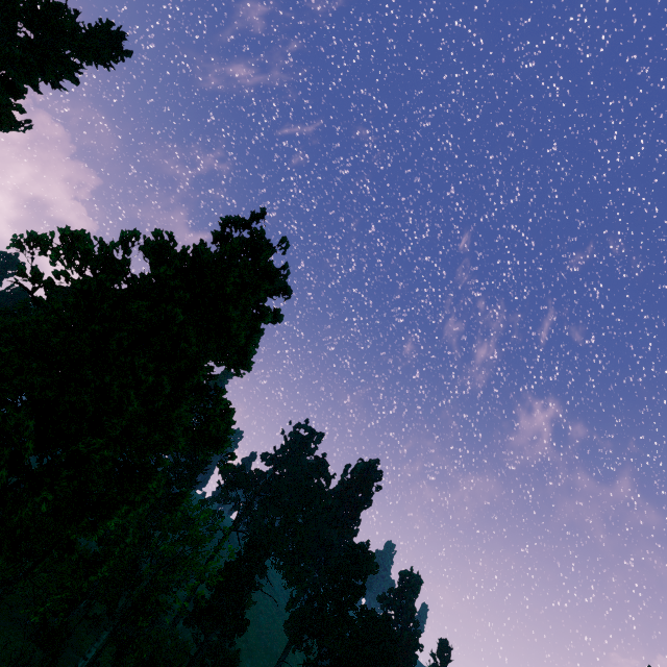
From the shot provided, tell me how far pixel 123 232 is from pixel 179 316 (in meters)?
3.91

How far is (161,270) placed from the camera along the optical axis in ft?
40.0

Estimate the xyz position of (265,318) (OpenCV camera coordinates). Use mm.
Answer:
(-3454, -765, 16875)

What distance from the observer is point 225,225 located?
17156 millimetres

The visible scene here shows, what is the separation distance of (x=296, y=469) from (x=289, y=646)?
32.8 meters

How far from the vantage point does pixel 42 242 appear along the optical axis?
30.5ft

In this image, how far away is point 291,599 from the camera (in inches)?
2633

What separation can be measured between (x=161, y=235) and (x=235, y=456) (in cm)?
1381

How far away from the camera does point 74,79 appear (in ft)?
182

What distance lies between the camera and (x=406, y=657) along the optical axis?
74875 millimetres

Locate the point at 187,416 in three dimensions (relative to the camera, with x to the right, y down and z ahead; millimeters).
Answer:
(-6209, 3513, 14141)

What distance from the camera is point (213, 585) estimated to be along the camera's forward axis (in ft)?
140

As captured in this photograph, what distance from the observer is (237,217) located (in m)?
18.4

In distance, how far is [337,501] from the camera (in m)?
78.7

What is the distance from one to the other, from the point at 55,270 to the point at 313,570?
259ft

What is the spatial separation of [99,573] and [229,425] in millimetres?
8753

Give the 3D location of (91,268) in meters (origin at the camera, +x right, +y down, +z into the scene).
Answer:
(-8.31, -2.23, 11.44)
